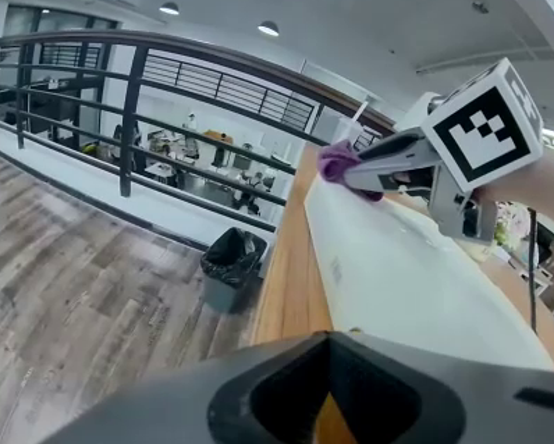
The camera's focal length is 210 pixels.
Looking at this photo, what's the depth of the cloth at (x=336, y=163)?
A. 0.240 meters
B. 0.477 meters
A.
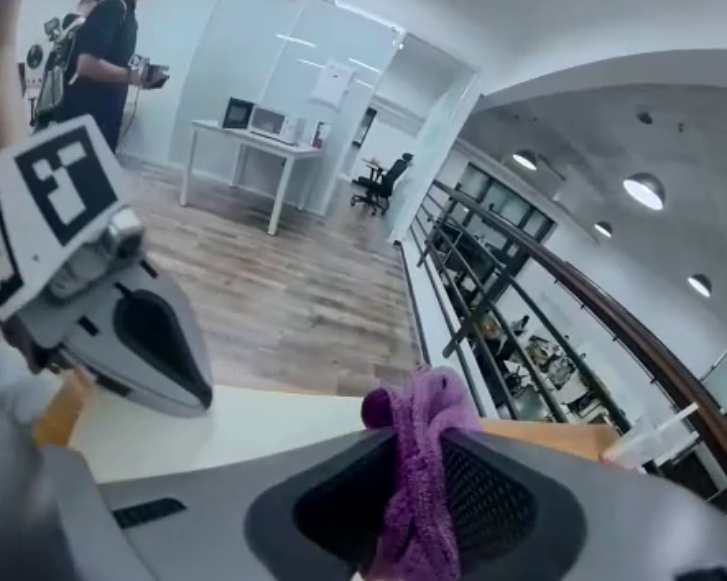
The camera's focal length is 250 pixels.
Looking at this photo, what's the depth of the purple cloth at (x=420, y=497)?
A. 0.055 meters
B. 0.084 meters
B.
